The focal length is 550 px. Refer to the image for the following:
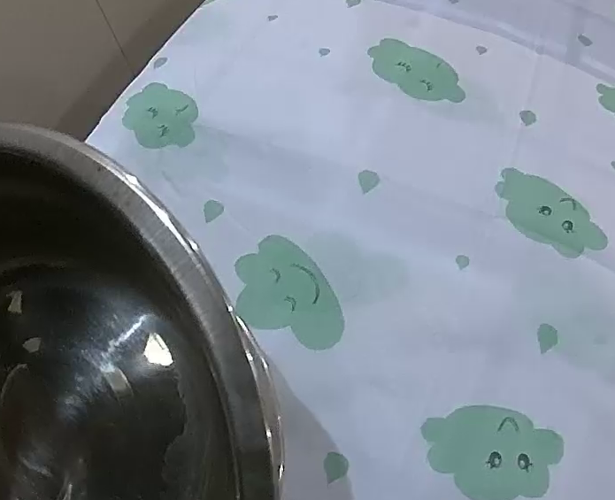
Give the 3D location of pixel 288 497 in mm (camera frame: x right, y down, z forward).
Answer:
(-7, 107, 220)

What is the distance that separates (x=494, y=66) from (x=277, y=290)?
0.711ft

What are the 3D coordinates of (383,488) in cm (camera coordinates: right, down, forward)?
(3.5, 10.1, 21.9)

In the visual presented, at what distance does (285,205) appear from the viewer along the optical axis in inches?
11.53

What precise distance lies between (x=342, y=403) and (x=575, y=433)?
114mm

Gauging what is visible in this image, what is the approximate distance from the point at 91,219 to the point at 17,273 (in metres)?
0.041

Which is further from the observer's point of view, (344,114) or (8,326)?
(344,114)

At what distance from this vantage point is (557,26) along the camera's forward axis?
0.363 meters

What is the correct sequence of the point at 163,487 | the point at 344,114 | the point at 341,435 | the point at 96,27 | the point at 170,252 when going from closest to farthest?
1. the point at 170,252
2. the point at 163,487
3. the point at 341,435
4. the point at 344,114
5. the point at 96,27

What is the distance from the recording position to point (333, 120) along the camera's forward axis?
32.1 centimetres

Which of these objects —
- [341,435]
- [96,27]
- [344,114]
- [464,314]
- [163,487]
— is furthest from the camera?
[96,27]

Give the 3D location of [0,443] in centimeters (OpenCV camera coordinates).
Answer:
(-10.5, 6.2, 15.6)

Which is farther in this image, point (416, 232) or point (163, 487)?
point (416, 232)

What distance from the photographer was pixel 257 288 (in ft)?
0.887

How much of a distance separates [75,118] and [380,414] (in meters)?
0.589

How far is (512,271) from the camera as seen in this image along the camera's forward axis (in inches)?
10.42

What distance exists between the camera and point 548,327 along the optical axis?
0.816 ft

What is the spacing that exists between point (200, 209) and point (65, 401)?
0.515 feet

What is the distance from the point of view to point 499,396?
235 millimetres

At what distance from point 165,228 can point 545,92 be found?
30.7cm

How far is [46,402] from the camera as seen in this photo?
0.158 m

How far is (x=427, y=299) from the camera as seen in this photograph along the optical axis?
0.855ft

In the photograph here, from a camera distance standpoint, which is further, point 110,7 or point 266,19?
point 110,7
